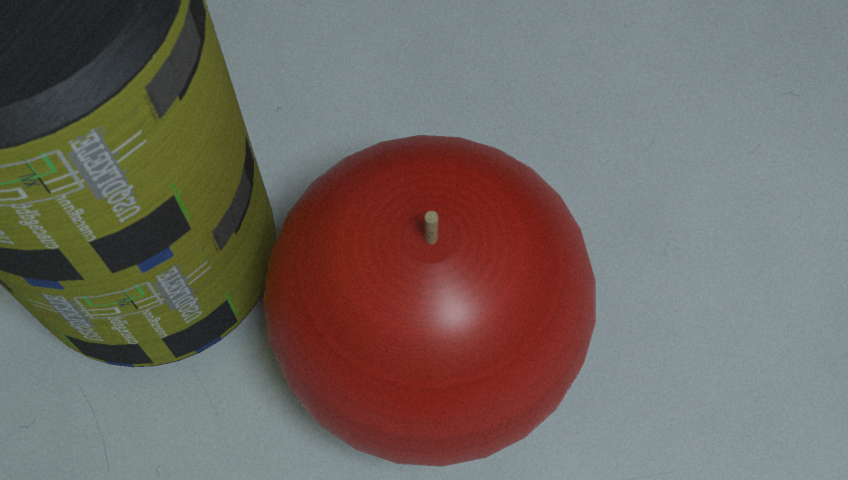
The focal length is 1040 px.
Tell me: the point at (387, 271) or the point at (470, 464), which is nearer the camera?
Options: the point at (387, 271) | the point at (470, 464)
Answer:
the point at (387, 271)
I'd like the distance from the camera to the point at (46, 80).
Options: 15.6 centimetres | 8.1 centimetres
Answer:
15.6 centimetres
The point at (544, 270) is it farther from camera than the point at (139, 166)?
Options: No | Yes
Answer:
Yes
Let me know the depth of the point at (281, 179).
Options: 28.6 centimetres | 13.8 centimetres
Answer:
28.6 centimetres
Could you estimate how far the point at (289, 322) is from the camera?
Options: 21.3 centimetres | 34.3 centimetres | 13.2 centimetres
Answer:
21.3 centimetres
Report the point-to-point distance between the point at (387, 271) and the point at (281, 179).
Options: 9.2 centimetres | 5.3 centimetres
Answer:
9.2 centimetres
